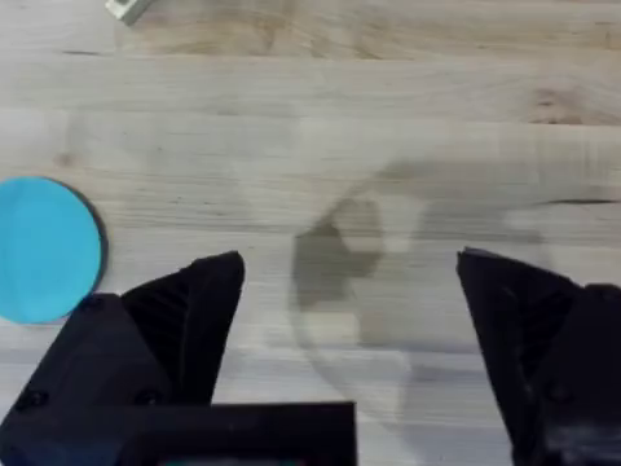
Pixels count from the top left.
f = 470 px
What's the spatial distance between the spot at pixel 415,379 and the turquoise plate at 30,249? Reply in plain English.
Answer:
Measured in 3D, the distance from the spot at pixel 415,379 to the turquoise plate at 30,249 is 321 mm.
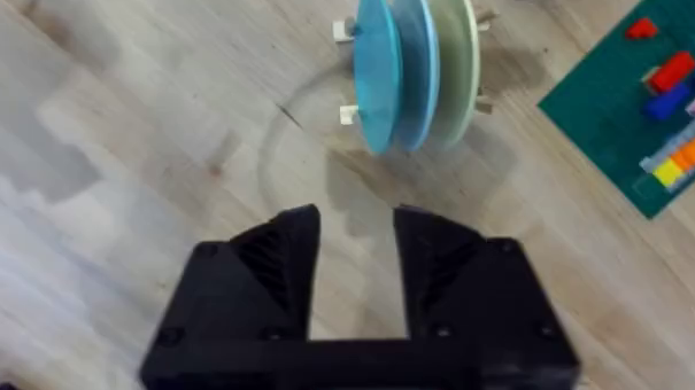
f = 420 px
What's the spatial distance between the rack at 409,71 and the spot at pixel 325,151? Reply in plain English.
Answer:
Measured in 3D, the distance from the rack at 409,71 to the spot at pixel 325,151 is 141 mm.
